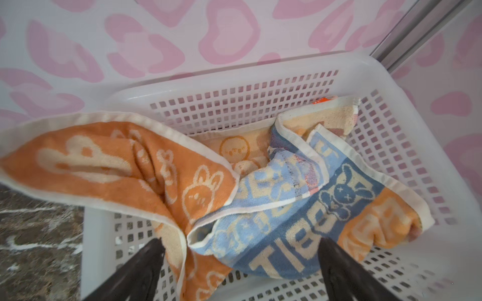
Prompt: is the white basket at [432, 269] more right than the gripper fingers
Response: Yes.

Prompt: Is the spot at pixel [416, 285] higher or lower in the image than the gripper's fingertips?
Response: In the image, the spot at pixel [416, 285] appears lower than the gripper's fingertips.

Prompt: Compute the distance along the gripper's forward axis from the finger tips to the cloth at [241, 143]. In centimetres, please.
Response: Something like 18.5 centimetres.

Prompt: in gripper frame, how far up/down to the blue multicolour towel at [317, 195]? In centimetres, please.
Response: You'd move 7.5 centimetres down.

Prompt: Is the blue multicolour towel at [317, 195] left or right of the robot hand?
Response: Easy: right.

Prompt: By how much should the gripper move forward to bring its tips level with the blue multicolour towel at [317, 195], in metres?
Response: I'd say 0.127 metres.

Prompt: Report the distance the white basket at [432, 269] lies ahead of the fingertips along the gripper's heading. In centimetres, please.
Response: Roughly 3.8 centimetres ahead of the tips.

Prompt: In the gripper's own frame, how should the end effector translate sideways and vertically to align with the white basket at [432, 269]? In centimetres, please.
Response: The gripper should go 19.6 centimetres right and 8.8 centimetres down.

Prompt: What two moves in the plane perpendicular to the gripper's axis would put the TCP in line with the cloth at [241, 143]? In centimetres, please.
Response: The sideways and vertical offset from the gripper's axis to the cloth at [241, 143] is 0.7 centimetres right and 2.5 centimetres down.

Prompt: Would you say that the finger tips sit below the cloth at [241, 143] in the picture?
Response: Yes.

